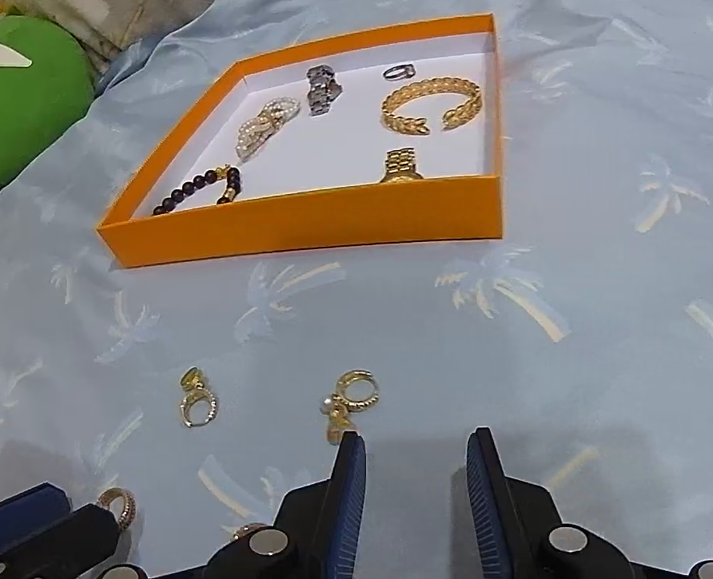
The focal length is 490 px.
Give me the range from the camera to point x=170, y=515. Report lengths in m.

0.150 m

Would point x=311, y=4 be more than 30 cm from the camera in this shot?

yes

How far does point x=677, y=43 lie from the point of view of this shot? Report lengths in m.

0.267 m

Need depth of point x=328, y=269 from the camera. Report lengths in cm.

20.9 cm

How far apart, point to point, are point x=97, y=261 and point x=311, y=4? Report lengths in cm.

32.4 cm

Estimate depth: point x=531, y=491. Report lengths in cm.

8.8 cm

